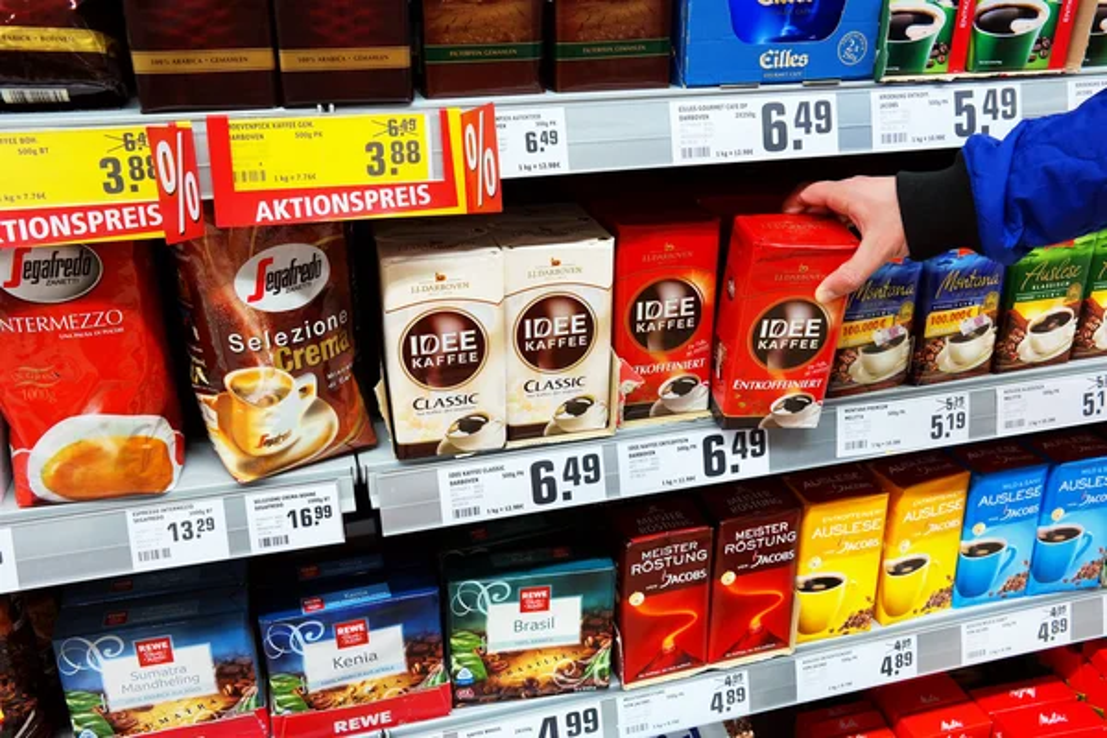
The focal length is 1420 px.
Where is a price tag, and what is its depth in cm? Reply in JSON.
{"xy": [753, 128], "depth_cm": 108.3}
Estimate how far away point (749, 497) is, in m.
1.289
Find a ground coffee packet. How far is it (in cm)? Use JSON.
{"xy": [273, 345], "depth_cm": 107.6}
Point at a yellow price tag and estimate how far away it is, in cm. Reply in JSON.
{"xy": [329, 152], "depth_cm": 99.6}
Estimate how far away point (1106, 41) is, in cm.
117.6
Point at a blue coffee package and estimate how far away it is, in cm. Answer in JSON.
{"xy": [999, 521], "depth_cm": 135.6}
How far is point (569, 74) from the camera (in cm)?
106.6
